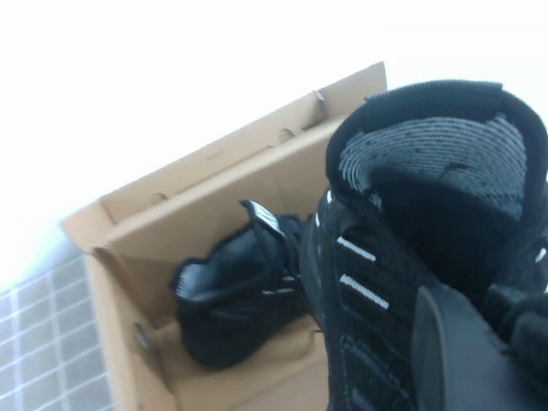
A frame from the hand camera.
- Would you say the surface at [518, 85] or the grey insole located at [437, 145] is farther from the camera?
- the surface at [518, 85]
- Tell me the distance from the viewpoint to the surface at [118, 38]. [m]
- 0.581m
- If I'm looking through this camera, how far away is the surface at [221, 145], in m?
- 0.691m
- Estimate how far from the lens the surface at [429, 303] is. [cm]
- 10.2cm
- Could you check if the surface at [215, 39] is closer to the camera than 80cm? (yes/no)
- yes
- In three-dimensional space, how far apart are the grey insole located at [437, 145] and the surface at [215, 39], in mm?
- 528mm
